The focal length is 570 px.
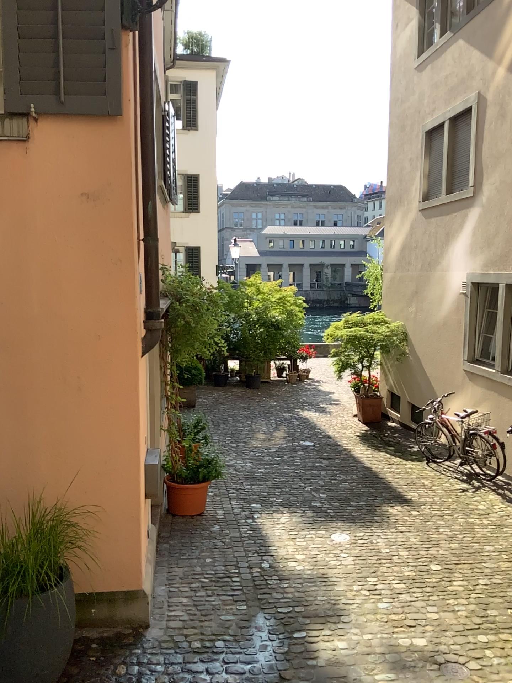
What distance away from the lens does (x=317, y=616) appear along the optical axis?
423 cm

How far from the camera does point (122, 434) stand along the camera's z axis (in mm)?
3939

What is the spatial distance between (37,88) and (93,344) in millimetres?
1673

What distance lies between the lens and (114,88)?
3.62m

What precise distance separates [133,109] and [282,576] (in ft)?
12.5

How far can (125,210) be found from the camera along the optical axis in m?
3.75

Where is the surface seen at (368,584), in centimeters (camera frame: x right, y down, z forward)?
(91, 202, 466)

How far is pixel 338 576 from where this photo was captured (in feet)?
15.7

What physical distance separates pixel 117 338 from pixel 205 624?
2.16m

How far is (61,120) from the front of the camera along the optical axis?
3.67 m

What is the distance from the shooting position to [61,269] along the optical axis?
3.76 m

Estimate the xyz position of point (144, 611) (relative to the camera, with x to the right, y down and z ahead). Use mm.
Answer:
(-818, 1962, 4090)

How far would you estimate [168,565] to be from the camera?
4.89m

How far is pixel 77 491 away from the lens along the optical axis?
3.94 m

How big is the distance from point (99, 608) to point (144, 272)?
94.9 inches

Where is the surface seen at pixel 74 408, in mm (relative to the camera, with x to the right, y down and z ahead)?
(-1251, 471, 3879)

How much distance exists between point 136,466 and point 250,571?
1572 mm

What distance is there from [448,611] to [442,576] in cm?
51
